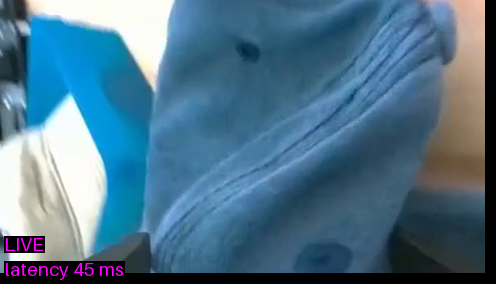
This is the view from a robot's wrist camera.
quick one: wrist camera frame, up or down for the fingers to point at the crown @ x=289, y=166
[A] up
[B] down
A
